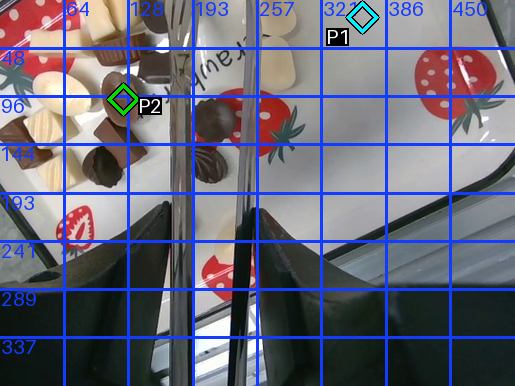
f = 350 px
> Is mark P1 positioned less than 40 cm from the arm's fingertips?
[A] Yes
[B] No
A
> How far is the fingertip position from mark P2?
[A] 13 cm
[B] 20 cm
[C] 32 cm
A
